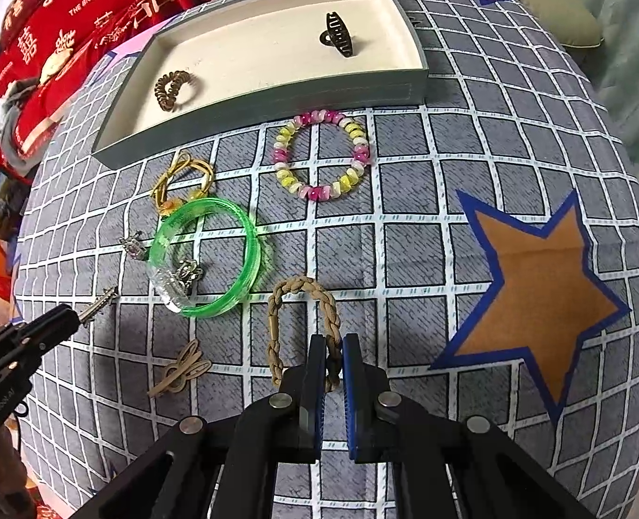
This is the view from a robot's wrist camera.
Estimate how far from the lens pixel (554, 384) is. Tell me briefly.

Roughly 120 mm.

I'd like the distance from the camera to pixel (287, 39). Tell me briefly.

223 mm, roughly.

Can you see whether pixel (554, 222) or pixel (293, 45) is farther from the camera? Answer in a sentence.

Pixel (293, 45) is further away.

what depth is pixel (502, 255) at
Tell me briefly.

146 mm.

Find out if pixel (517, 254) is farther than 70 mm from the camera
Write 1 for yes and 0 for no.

1

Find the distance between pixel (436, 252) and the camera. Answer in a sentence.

The depth is 152 mm.

